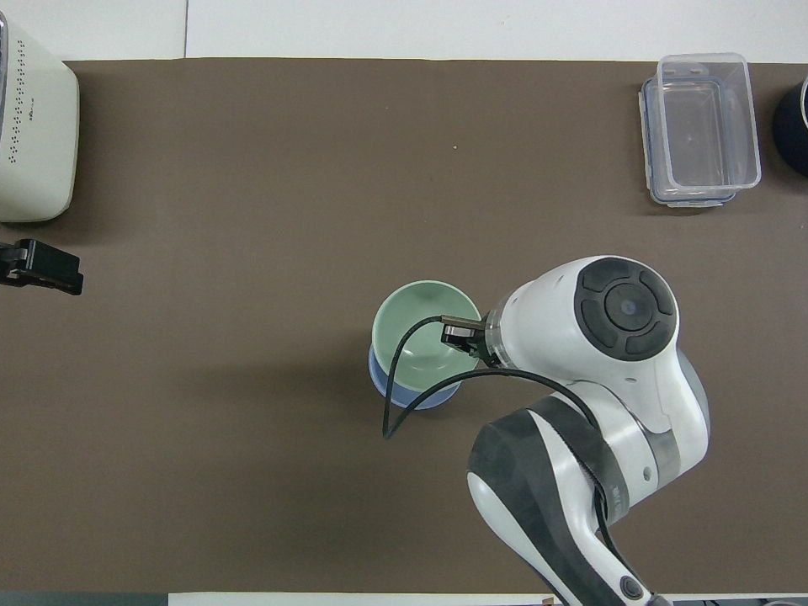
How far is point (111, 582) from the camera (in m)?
0.810
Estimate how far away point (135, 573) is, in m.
0.809
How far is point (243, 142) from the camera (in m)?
0.888
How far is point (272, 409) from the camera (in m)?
0.842
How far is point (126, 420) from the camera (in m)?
0.840
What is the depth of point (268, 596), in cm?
81.5
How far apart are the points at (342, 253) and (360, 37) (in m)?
0.347
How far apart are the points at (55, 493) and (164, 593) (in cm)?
21.1
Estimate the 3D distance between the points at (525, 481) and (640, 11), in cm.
83.9
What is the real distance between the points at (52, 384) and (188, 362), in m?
0.200
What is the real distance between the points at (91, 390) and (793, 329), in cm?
103.4
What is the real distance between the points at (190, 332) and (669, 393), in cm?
69.0
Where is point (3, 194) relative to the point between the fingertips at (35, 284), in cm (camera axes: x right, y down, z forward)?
-16.2, -12.3, 17.9
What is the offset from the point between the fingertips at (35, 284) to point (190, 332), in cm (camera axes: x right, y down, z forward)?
4.3, 6.1, 27.4
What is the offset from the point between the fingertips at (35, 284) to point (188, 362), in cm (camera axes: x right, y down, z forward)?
4.1, 10.5, 26.9
